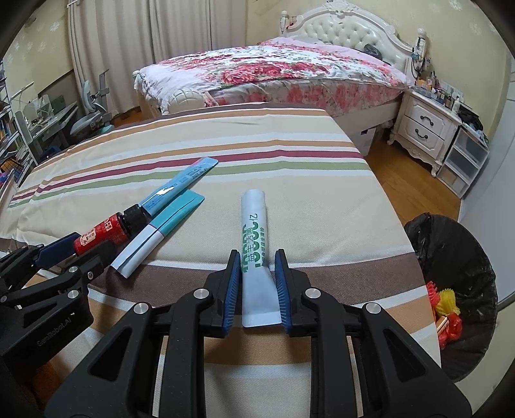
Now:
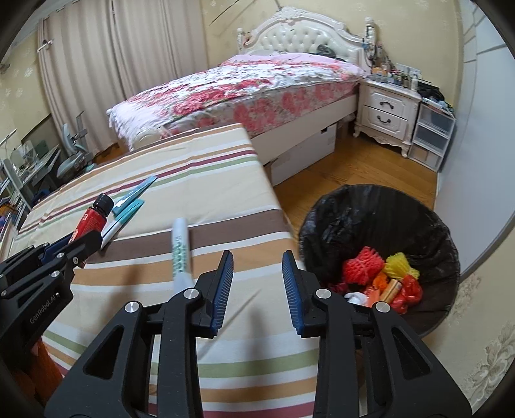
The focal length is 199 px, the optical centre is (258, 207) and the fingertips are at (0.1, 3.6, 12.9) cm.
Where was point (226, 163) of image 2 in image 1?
[335, 165]
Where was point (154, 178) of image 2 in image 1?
[213, 161]
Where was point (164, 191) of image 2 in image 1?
[241, 187]
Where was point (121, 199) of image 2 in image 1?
[159, 186]
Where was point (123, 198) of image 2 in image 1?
[163, 186]
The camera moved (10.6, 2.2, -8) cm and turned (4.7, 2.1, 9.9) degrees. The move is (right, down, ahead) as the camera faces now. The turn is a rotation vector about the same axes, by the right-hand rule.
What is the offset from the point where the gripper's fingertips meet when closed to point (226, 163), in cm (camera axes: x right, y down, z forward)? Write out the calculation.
Match in image 1: (335, 165)
Lens distortion: small
Corrected for the turn = (335, 165) rotated by (-4.7, -2.1, -9.9) degrees = (319, 171)
Shift in x = 319 - 226 = 93 px
Pixels from centre = 319 - 258 = 61 px
Depth = (focal length * move right - pixels from centre * move ahead) / shift = (199 * 10.6 - 61 * (-8)) / 93 = (2109.4 - (-488)) / 93 = 2597.4 / 93 = 27.9 cm
Right of the camera = (x - centre x) * depth / focal length = (226 - 258) * 27.9 / 199 = -4.5 cm
Down from the camera = (y - centre y) * depth / focal length = (163 - 207) * 27.9 / 199 = -6.2 cm
Offset = (right, down, depth) - fingertips = (-4.5, -6.2, 27.9) - (0.1, 3.6, 12.9) = (-4.6, -9.8, 15.0) cm
Is that point where the fingertips would close? no
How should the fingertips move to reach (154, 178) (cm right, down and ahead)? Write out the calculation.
Match in image 1: (213, 161)
Lens distortion: too large to triangulate
Depth by eye ≈ 27.6 cm
Right of the camera ≈ -16.2 cm
Down from the camera ≈ -4.5 cm
Offset = (right, down, depth) - fingertips = (-16.2, -4.5, 27.6) - (0.1, 3.6, 12.9) = (-16.3, -8.1, 14.7) cm
Is that point where the fingertips would close? no
